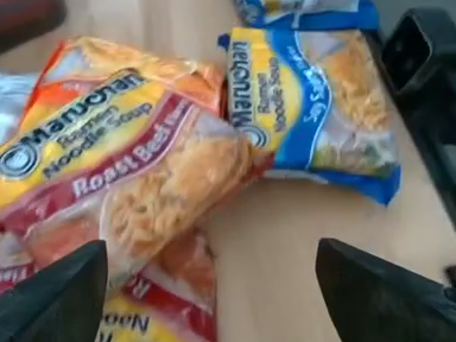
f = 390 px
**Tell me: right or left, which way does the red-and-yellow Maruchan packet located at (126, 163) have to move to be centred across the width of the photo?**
right

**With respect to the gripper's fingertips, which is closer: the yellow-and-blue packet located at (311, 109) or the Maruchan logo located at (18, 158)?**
Maruchan logo

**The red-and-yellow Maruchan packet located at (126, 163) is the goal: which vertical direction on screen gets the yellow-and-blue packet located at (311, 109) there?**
down

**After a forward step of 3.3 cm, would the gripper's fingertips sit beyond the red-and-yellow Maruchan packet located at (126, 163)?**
Nope

